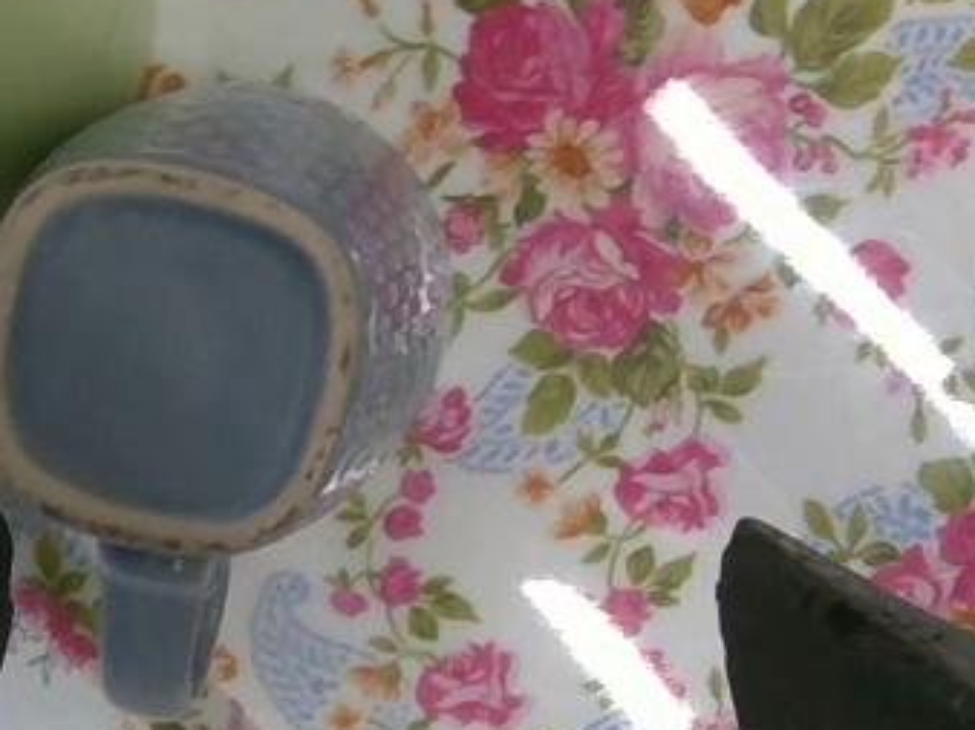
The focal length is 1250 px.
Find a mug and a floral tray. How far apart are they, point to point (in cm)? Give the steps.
Mug: pixel (212, 304), depth ≈ 13.5 cm
Floral tray: pixel (924, 289), depth ≈ 22.2 cm
Gap in the image plane ≈ 11.7 cm
Depth gap = 22.2 - 13.5 = 8.7 cm
Total distance = sqrt(gap in the image plane^2 + depth gap^2) = sqrt(11.7^2 + 8.7^2) = 14.6 cm
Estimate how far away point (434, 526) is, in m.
0.230
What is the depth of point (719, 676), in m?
0.234
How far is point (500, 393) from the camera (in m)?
0.225
